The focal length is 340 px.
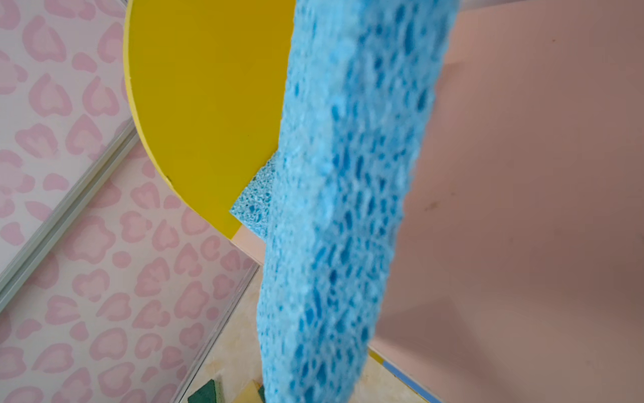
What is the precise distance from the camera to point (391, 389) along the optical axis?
1.670 feet

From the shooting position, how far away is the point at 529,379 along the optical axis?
10.5 centimetres

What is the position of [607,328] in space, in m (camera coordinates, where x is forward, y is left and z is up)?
(0.103, -0.084, -0.035)

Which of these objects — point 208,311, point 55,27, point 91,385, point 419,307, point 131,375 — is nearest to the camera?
point 419,307

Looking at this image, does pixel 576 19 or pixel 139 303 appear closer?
pixel 576 19

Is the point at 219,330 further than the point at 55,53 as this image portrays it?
Yes

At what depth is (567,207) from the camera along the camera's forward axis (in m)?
0.13

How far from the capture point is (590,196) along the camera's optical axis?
0.416 ft

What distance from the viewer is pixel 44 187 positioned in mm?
561

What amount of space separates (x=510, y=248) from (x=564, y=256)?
16 millimetres

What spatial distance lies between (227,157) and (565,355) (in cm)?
18.1

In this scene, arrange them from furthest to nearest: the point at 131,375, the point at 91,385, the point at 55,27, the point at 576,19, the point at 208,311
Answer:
the point at 208,311
the point at 131,375
the point at 91,385
the point at 55,27
the point at 576,19

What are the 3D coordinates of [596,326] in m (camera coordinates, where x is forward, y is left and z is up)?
(0.105, -0.082, -0.035)

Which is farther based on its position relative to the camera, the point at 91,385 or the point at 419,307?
the point at 91,385

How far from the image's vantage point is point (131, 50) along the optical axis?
0.17 m

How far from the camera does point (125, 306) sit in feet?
2.23

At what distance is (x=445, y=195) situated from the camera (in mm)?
158

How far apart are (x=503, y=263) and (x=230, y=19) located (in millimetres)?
178

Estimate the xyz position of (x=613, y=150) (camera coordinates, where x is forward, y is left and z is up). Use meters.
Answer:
(0.132, -0.107, 0.017)

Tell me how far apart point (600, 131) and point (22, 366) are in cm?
83.2

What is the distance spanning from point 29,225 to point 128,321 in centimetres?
26.1

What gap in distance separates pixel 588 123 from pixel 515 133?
25mm

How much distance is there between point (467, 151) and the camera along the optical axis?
166 mm
